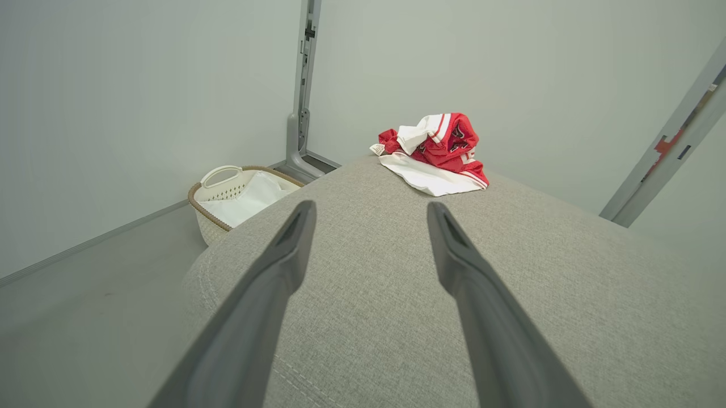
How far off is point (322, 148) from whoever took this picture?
About 107.3 cm
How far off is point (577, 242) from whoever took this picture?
About 35.2 cm
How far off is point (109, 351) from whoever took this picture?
About 45.4 cm
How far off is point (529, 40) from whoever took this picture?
About 64.5 cm
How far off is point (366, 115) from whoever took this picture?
About 93.0 cm
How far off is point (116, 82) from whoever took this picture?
About 47.1 cm
